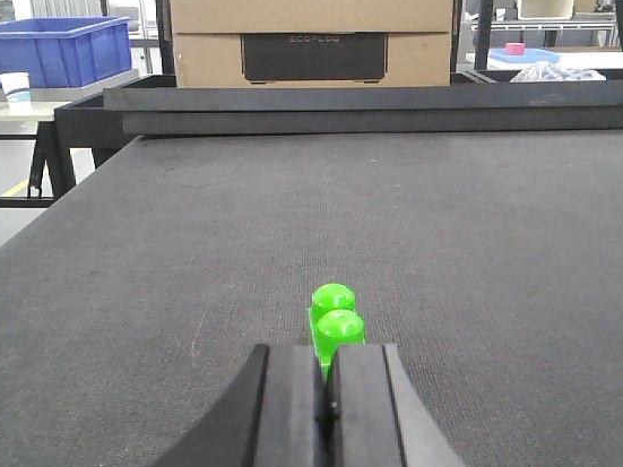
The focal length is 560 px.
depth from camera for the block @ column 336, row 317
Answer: 36.6 cm
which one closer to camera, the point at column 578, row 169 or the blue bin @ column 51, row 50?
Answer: The point at column 578, row 169
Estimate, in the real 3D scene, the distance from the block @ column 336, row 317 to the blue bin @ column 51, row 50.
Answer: 132.3 cm
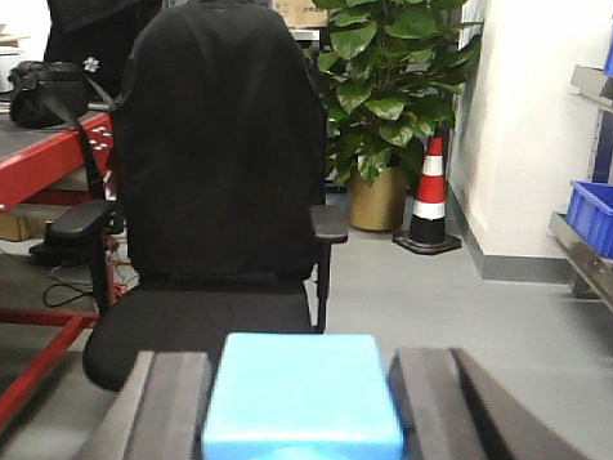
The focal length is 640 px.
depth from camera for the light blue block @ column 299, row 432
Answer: 8.6 cm
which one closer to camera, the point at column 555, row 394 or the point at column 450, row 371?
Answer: The point at column 450, row 371
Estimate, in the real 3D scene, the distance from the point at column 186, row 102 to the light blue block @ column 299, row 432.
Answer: 149.6 cm
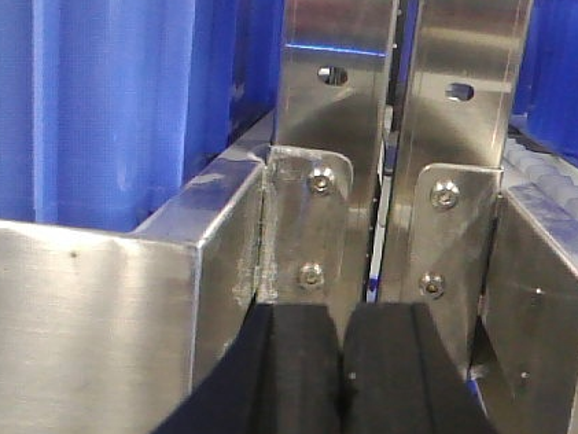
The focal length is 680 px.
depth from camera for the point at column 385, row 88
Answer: 30.1 cm
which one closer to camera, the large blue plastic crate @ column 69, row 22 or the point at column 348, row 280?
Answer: The large blue plastic crate @ column 69, row 22
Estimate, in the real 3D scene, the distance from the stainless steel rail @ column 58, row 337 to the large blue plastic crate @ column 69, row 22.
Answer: 10.1 cm
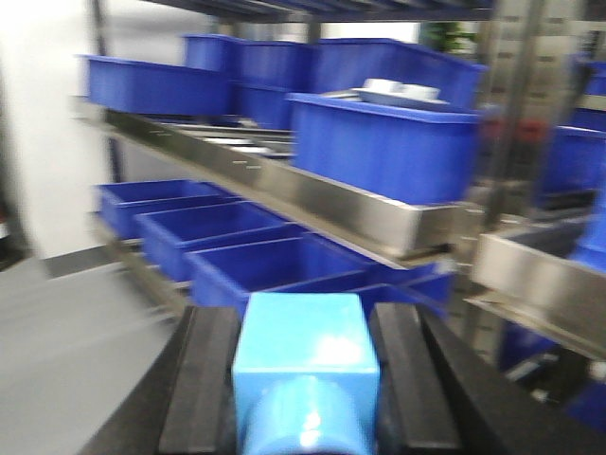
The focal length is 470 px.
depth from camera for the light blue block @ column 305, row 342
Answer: 10.0 cm
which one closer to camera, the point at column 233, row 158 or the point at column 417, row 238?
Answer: The point at column 417, row 238
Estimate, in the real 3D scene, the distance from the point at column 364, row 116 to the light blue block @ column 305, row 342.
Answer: 74.2 cm
